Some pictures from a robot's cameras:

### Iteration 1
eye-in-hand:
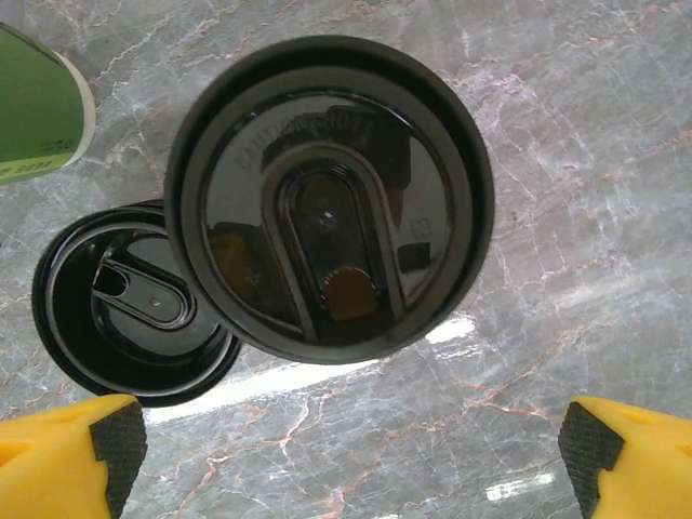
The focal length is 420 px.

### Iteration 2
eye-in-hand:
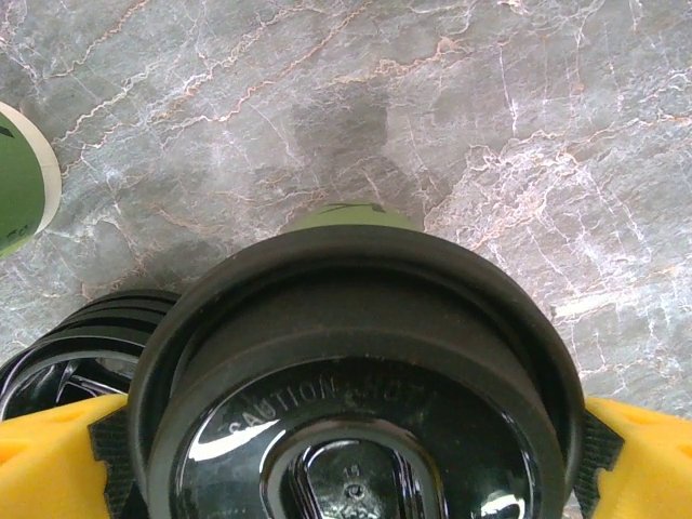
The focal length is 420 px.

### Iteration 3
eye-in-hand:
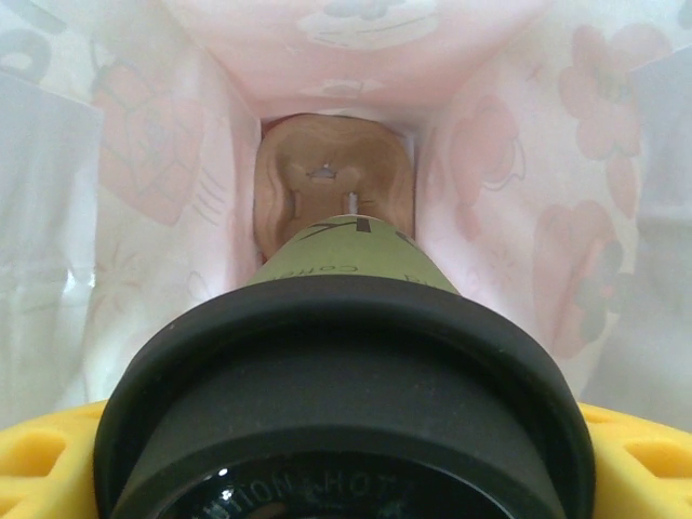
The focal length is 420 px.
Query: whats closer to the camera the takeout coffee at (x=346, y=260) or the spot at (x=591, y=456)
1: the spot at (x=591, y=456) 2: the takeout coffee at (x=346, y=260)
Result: 1
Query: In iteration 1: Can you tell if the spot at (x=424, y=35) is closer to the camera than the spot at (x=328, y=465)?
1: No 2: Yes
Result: 2
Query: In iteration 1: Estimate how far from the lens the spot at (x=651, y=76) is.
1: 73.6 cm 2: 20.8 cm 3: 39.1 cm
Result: 2
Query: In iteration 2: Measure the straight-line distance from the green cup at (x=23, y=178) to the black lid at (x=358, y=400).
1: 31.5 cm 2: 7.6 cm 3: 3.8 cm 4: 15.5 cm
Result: 4
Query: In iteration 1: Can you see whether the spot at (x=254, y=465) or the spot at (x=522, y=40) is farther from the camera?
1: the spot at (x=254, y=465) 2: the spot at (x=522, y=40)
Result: 1
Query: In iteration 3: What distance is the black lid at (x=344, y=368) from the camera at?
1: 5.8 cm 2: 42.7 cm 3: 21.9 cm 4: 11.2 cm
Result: 1
